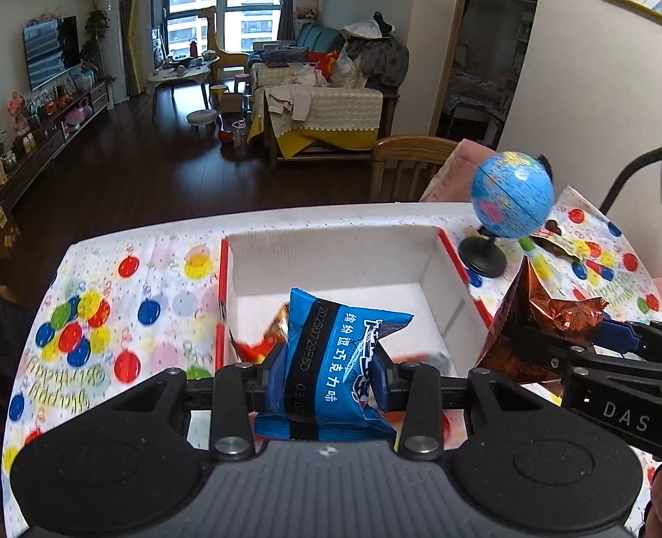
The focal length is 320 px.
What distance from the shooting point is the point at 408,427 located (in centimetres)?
6.7

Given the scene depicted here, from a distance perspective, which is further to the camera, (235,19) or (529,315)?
(235,19)

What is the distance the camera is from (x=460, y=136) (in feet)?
10.071

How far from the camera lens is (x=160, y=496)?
0.131 feet

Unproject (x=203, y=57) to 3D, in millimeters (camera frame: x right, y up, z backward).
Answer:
(-1493, 2504, -3019)

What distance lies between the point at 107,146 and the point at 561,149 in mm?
3298

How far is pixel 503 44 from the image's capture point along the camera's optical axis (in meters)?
3.087

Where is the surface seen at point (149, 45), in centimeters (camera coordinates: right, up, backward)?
(-249.5, 311.4, -315.5)

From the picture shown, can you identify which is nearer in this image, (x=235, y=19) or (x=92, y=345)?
(x=92, y=345)

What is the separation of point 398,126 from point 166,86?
2.538m

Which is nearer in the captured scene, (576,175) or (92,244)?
(92,244)

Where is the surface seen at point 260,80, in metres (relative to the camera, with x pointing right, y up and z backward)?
(-0.517, 1.403, -2.081)

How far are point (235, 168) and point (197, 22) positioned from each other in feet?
10.423

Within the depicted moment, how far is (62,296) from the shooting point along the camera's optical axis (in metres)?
0.390

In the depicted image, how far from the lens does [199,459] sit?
53mm

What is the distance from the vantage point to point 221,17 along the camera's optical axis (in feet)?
10.794

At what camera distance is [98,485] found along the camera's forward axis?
0.038 meters

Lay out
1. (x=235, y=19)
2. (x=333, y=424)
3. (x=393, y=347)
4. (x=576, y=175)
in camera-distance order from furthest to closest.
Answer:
(x=235, y=19)
(x=576, y=175)
(x=393, y=347)
(x=333, y=424)

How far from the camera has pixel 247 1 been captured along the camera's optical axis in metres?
3.216

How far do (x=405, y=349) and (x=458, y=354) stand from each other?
0.228ft

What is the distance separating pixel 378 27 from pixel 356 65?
12.75 inches

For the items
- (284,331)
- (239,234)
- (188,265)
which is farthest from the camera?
(188,265)

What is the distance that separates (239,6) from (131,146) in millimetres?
2758
